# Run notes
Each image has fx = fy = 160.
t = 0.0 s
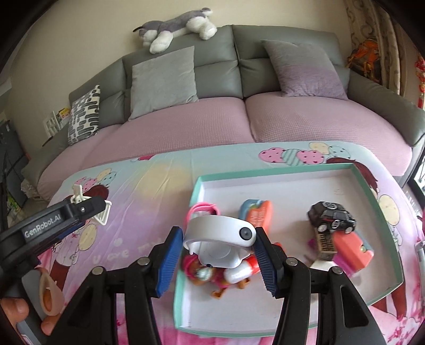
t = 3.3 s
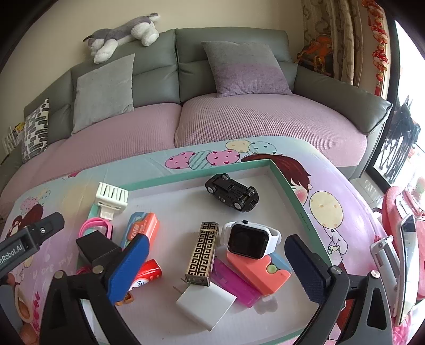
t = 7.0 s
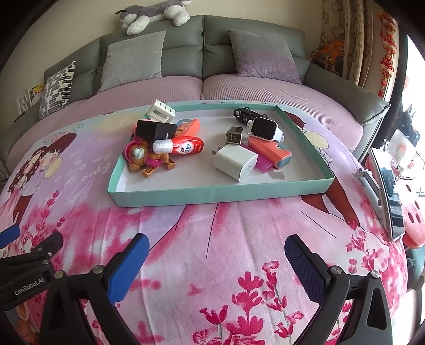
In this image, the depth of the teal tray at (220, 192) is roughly 17.4 cm.
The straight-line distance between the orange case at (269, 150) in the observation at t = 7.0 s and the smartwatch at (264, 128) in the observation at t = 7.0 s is 3.6 cm.
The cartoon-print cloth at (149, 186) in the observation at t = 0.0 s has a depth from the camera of 32.6 cm.
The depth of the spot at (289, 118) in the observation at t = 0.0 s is 45.0 cm.
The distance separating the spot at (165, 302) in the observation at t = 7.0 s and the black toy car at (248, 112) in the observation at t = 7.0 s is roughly 32.4 cm.
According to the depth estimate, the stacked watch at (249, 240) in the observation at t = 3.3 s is 14.2 cm from the camera.
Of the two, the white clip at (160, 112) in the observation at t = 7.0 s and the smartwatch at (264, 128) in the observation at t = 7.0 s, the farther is the white clip.
